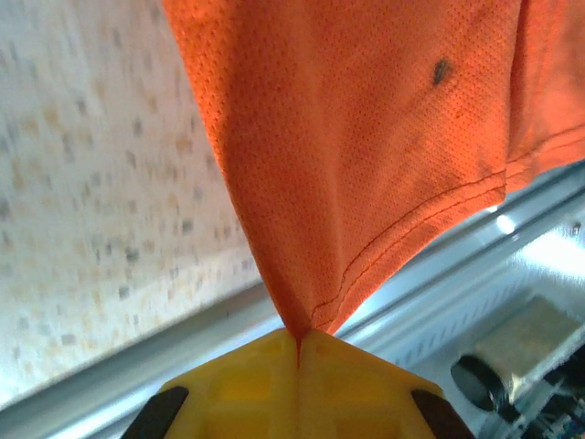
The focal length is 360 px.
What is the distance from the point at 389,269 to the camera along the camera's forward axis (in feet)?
0.448

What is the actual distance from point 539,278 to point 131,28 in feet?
1.143

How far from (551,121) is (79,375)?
20.8 centimetres

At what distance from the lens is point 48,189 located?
0.078m

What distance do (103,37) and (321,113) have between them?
52mm

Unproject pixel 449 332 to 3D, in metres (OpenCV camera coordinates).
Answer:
(0.116, 0.084, 0.261)

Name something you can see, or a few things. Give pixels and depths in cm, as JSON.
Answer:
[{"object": "t-shirt", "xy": [366, 136], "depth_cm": 10.8}]

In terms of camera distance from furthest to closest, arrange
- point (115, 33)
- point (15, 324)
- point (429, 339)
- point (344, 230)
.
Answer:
point (429, 339) → point (344, 230) → point (15, 324) → point (115, 33)

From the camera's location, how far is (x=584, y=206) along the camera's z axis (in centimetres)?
26.3

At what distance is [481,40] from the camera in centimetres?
11.1

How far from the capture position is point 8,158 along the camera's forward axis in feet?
0.234

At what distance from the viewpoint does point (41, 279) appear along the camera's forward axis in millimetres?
88

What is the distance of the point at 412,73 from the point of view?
0.106 meters

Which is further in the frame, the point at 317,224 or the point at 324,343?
the point at 317,224

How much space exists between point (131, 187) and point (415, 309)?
177mm

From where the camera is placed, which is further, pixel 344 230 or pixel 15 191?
pixel 344 230

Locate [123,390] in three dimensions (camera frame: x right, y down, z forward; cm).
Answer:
(-5.9, 5.9, 12.2)

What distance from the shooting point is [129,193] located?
0.088m
